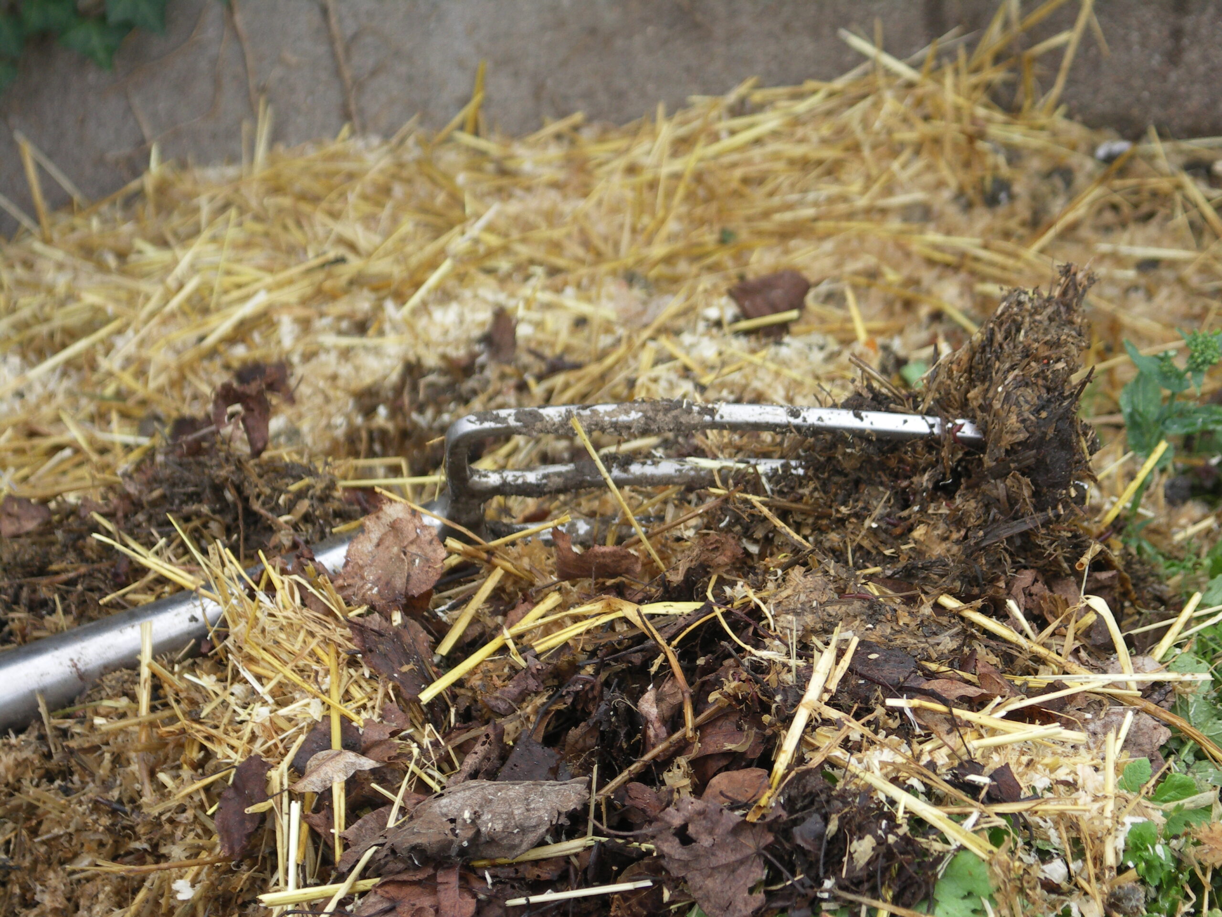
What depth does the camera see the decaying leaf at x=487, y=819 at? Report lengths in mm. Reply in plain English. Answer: 397 mm or so.
